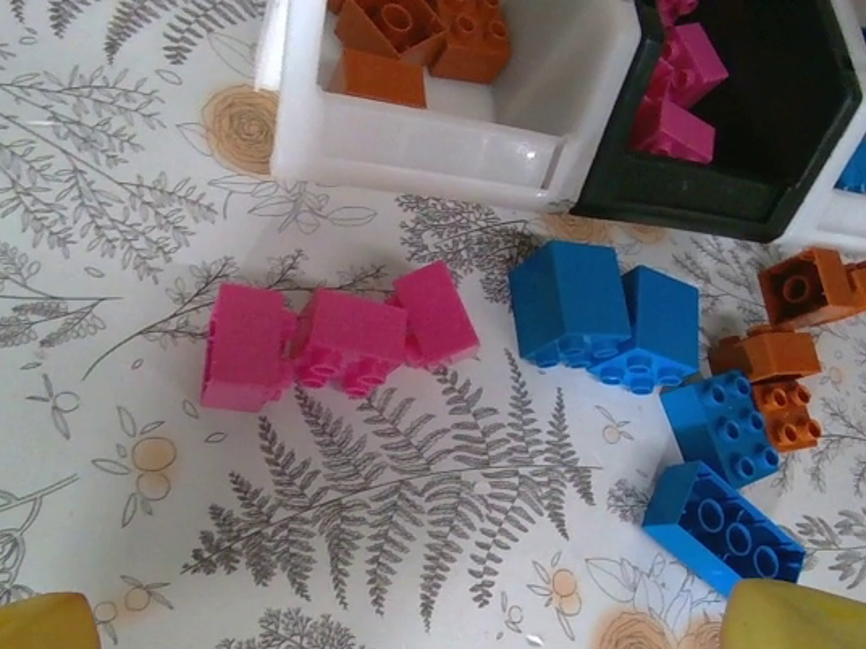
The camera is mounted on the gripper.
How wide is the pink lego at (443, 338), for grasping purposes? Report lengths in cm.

around 2.0cm

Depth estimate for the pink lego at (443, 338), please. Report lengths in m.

around 0.211m

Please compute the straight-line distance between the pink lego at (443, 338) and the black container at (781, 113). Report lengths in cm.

around 20.8cm

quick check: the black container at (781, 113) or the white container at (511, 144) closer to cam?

the white container

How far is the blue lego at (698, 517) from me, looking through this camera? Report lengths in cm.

around 24.4cm

